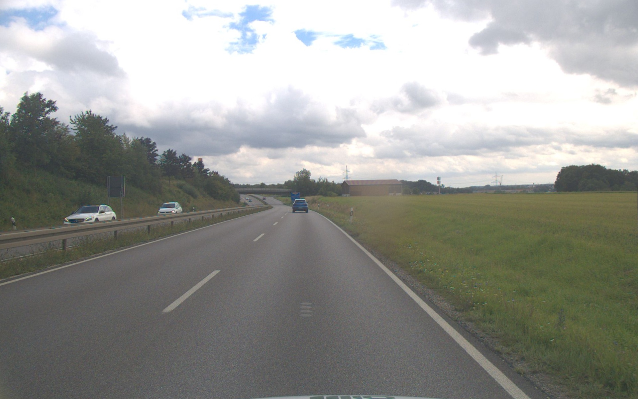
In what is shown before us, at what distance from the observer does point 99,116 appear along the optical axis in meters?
74.6

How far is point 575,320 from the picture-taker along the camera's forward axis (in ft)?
22.4

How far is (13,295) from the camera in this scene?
8.56 metres

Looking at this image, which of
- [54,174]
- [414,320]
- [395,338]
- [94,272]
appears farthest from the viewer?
[54,174]

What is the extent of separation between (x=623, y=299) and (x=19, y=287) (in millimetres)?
10178

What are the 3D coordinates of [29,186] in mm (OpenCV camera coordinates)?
(-25167, -774, 45852)

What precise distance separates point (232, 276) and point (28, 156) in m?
51.2

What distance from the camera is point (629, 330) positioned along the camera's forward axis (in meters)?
7.04

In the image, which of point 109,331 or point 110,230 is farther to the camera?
point 110,230

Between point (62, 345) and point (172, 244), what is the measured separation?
12.6m

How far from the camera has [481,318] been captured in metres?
6.97

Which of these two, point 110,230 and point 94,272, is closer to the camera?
point 94,272

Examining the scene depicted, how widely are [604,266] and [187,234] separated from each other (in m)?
16.8

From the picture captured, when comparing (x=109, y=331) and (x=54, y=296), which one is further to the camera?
(x=54, y=296)

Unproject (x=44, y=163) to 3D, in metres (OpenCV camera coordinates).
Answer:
(-26.55, -2.97, 50.91)

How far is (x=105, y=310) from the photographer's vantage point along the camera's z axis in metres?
7.36

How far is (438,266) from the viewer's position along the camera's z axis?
452 inches

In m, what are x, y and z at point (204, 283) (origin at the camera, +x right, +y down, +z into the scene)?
(-2.14, 1.49, 9.61)

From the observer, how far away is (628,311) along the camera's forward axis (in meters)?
7.79

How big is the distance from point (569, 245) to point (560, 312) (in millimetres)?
7122

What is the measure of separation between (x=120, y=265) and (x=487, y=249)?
1048 centimetres

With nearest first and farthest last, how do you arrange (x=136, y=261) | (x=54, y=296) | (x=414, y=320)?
(x=414, y=320), (x=54, y=296), (x=136, y=261)

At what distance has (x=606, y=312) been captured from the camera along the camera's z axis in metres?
7.62
